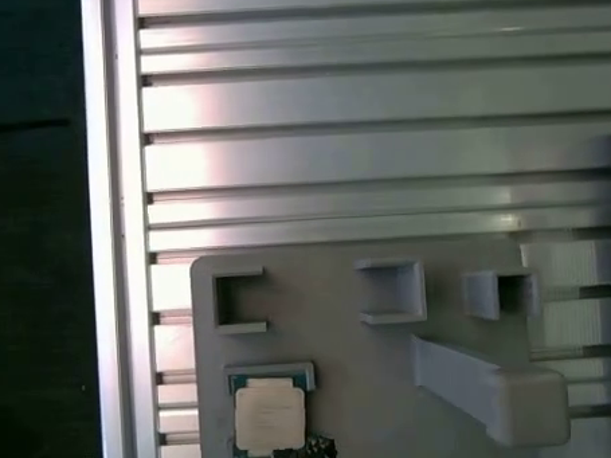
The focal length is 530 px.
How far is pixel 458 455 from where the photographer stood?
1.134 feet

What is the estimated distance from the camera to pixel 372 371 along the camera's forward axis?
345 mm

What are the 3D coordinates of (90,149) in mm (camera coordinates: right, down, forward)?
(-143, -53, 349)

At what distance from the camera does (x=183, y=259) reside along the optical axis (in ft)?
1.149

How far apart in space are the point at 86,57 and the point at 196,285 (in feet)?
0.562

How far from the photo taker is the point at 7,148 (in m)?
1.163

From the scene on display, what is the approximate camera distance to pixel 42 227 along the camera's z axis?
1150 mm

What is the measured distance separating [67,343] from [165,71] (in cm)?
95.0

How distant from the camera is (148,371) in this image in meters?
0.339

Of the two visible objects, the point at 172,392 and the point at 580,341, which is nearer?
the point at 172,392

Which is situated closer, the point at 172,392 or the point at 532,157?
the point at 172,392

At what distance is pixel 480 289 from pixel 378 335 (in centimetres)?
6.9

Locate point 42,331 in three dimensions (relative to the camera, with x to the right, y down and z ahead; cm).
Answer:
(-58.4, 22.5, 112.5)

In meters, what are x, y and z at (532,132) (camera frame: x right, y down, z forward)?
(0.153, -0.065, 0.376)

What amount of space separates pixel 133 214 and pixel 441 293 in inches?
8.26

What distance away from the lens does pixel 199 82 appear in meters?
0.362

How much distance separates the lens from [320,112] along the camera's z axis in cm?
36.5

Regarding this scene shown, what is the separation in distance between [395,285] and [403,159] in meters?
0.085

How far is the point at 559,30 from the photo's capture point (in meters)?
0.383

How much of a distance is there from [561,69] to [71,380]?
3.616ft

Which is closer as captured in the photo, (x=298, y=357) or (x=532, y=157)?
(x=298, y=357)
